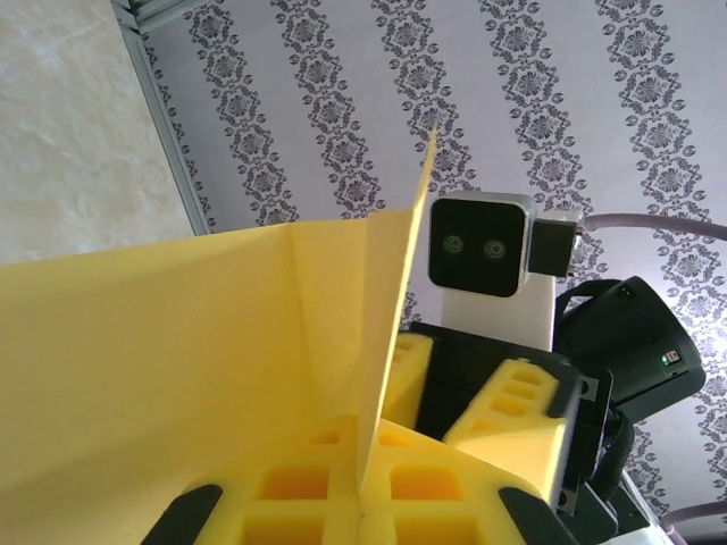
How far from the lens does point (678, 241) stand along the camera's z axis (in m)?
0.59

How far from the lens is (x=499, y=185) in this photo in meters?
0.61

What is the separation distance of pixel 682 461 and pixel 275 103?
2.582ft

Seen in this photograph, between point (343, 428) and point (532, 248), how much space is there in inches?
4.61

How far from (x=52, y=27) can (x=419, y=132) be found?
17.04 inches

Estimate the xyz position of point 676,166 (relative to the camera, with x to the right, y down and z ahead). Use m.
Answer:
(0.414, -0.142, 0.571)

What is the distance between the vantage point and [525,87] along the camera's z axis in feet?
1.92

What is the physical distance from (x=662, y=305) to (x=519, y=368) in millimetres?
124

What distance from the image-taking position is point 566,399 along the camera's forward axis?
12.2 cm

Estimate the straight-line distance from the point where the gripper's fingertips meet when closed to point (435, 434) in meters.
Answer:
0.09

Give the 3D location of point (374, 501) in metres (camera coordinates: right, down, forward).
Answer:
(0.002, 0.030, 0.060)

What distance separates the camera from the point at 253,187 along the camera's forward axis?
0.68 meters

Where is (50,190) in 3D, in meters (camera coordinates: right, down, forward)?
(-0.266, -0.075, 0.384)

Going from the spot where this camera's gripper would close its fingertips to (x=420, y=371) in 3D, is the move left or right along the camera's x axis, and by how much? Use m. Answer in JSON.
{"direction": "right", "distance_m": 0.024}

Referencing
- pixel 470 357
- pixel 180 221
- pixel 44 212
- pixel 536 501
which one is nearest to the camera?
pixel 536 501

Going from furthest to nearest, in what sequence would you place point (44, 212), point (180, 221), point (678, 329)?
point (180, 221)
point (44, 212)
point (678, 329)

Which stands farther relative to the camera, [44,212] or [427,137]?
[427,137]

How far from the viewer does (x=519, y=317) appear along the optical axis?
174 millimetres

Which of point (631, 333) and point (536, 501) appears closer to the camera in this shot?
point (536, 501)

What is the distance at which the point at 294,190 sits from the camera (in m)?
0.67

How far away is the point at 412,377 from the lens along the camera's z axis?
163 millimetres

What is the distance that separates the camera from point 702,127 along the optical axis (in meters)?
0.56

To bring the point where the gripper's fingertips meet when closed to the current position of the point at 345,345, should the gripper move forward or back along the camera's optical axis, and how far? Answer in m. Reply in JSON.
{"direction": "forward", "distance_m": 0.056}

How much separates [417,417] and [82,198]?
0.39 m

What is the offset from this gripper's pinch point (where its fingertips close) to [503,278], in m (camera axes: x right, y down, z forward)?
(0.057, -0.033, 0.080)

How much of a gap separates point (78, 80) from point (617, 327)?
1.730 feet

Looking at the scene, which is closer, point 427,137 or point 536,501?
point 536,501
